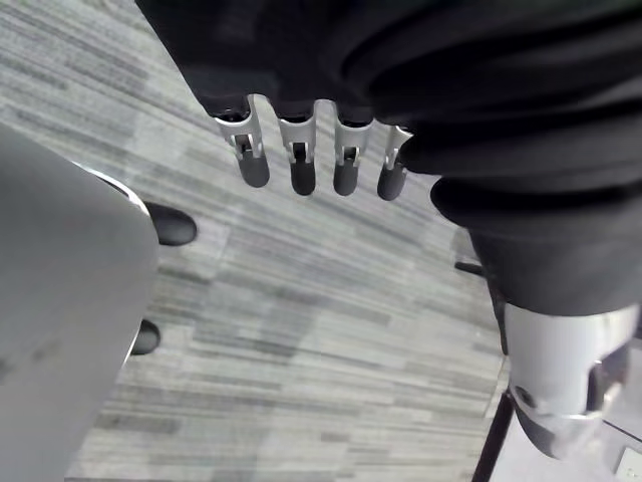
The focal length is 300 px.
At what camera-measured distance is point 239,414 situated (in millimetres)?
625

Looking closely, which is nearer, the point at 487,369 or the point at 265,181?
the point at 265,181

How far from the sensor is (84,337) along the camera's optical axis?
0.13 metres

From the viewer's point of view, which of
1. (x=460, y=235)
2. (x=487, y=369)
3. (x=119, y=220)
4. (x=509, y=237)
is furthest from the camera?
(x=487, y=369)

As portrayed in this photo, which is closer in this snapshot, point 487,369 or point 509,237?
point 509,237

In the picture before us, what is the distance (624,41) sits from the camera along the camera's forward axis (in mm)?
43

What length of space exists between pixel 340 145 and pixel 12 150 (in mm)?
129

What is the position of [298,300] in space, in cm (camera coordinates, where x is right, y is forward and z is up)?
(-6.6, 64.2, -10.7)

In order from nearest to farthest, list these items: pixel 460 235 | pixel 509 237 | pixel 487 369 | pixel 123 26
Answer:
pixel 509 237 → pixel 123 26 → pixel 460 235 → pixel 487 369

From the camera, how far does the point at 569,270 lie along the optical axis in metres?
0.06

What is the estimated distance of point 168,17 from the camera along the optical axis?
0.07 metres

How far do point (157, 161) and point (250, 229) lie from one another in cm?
18.6

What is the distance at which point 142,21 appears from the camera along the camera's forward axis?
47.0 cm

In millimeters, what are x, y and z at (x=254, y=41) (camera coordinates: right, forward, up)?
(-17, 70, 48)

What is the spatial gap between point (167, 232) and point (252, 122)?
1.503ft

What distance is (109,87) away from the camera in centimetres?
46.2

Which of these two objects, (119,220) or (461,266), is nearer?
(119,220)

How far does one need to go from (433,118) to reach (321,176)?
0.58m

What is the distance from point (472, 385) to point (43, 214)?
1104mm

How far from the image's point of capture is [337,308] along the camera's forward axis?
0.69m

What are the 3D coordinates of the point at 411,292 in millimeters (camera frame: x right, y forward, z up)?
(211, 777, -108)

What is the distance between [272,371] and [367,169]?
18.90 inches

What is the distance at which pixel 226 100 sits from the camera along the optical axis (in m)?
0.09
